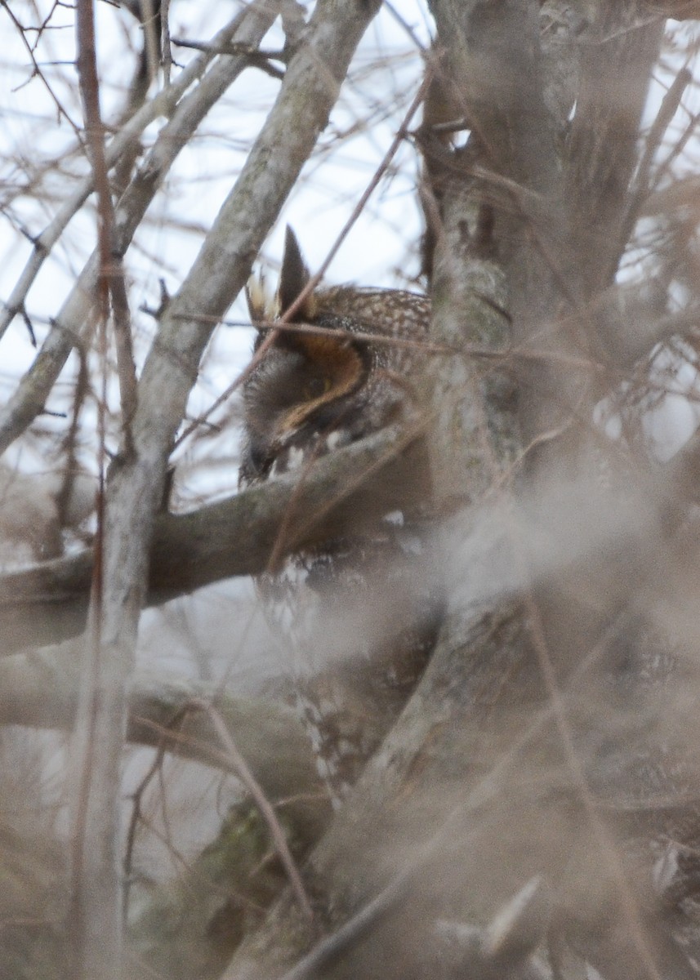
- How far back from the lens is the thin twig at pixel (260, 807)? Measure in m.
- The thin twig at pixel (260, 807) sits about 0.670 m away.
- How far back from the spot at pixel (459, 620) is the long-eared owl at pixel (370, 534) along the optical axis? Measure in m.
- 0.188 m behind.
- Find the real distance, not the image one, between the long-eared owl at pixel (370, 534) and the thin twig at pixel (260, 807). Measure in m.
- It's about 0.282 m.
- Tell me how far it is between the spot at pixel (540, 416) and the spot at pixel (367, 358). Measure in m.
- Just about 0.229 m.
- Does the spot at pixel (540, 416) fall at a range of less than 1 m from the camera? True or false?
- True
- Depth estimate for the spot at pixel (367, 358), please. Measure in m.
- Somewhere near 1.009 m.
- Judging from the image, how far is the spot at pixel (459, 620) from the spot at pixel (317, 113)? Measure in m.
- Roughly 0.317 m in a straight line.
